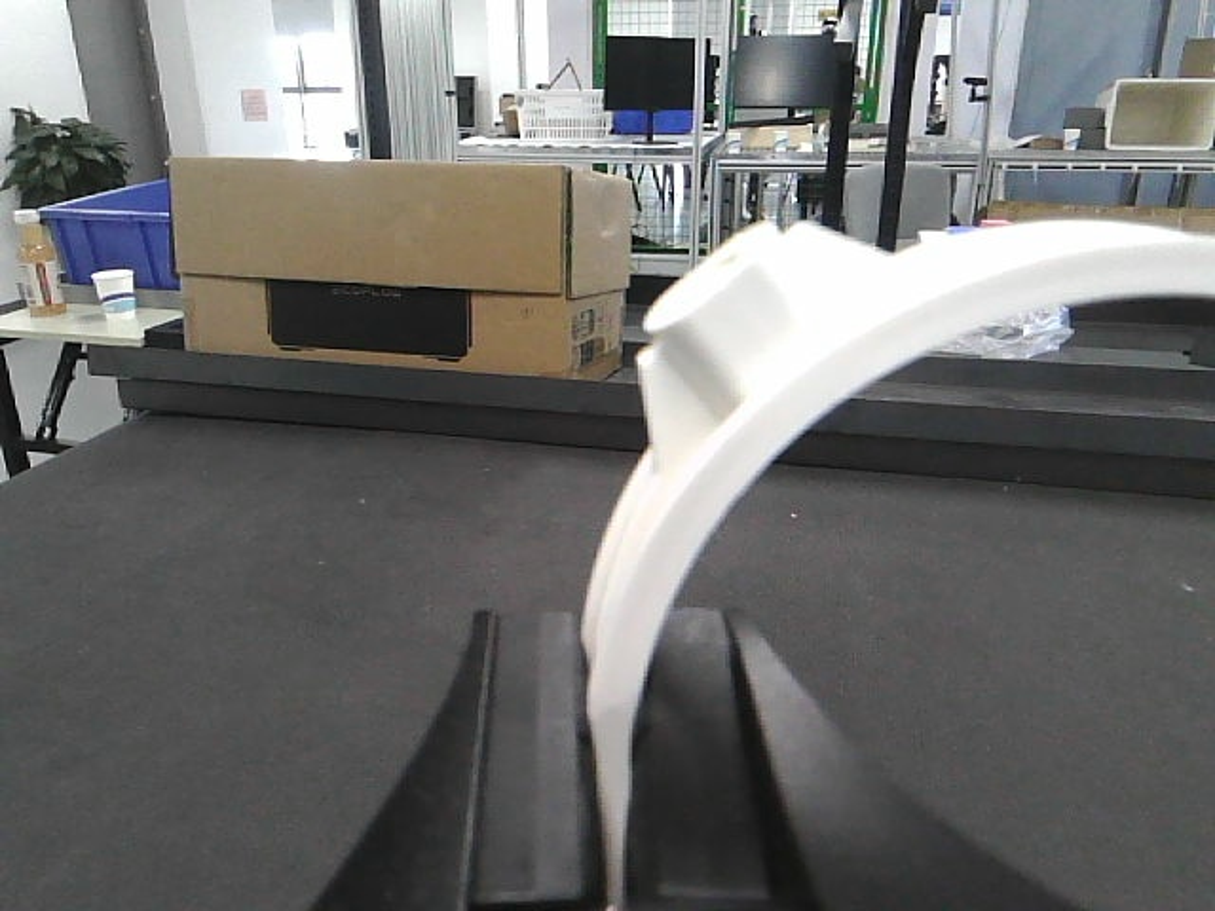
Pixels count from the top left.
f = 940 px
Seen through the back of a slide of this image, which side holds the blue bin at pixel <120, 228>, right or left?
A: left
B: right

B

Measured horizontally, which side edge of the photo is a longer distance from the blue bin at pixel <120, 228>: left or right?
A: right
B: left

A

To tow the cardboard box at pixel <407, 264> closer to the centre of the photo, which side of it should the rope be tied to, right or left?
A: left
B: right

B

